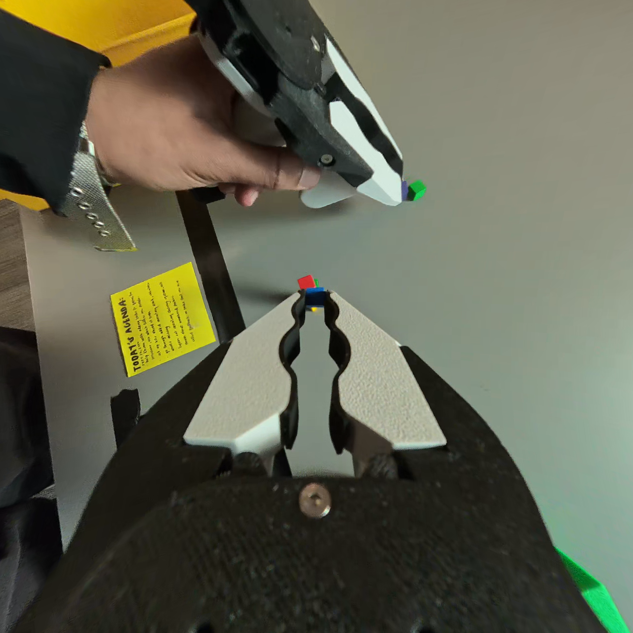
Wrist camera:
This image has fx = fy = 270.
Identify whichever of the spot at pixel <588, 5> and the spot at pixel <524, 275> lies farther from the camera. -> spot at pixel <588, 5>
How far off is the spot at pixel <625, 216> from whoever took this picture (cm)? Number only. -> 21
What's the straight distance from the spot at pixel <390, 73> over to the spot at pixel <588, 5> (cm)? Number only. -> 19
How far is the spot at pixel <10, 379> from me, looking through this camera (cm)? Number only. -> 24
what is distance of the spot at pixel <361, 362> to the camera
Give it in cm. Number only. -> 9
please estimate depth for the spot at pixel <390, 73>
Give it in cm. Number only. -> 26
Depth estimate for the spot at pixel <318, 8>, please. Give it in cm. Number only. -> 28
